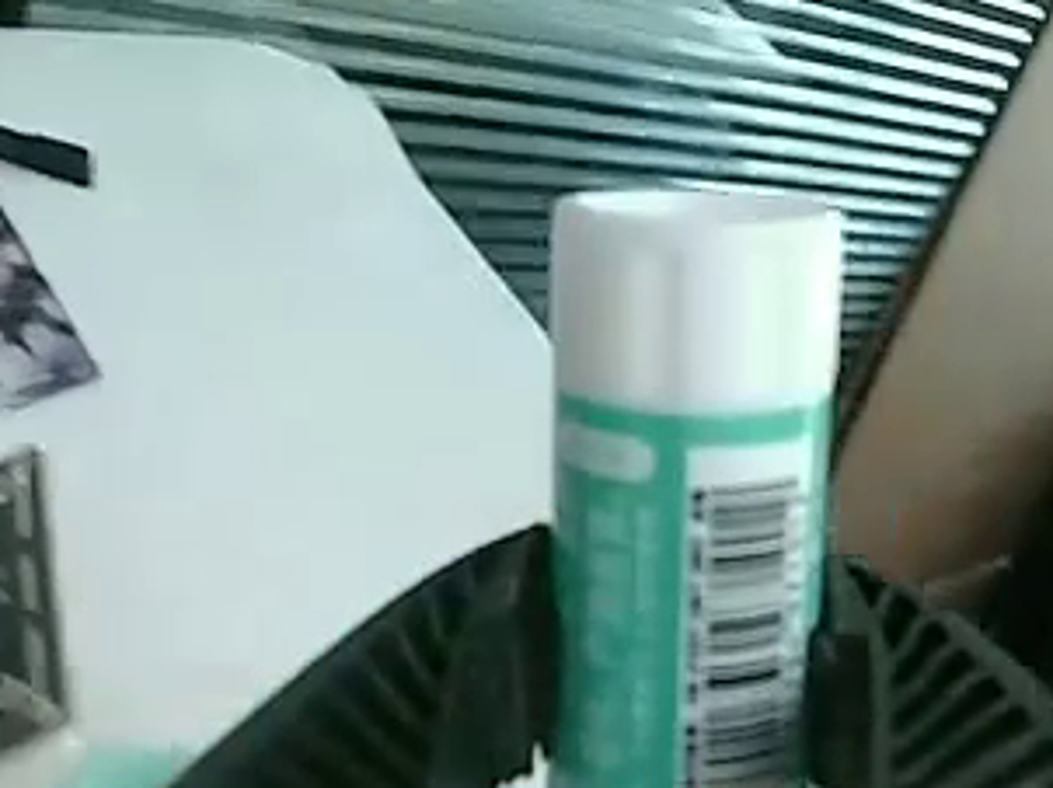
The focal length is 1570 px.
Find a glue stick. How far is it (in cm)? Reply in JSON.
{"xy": [695, 336], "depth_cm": 11.7}
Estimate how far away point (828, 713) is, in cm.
12.2
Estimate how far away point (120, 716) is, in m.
0.45
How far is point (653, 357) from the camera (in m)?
0.12
